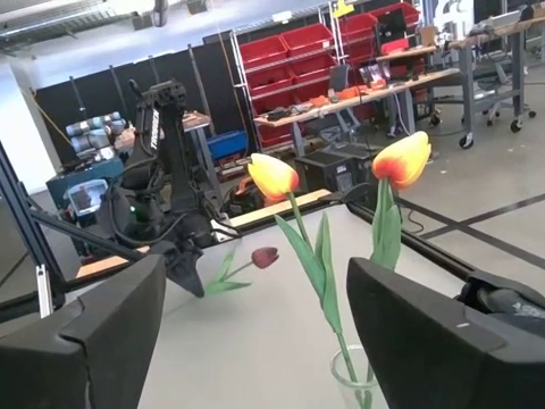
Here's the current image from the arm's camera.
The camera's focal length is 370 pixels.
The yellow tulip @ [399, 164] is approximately 2.9 cm in width.
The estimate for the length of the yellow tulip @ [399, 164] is 4.2 cm.
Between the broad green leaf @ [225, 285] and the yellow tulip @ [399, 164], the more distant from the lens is the broad green leaf.
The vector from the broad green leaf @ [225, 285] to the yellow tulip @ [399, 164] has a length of 52.0 cm.
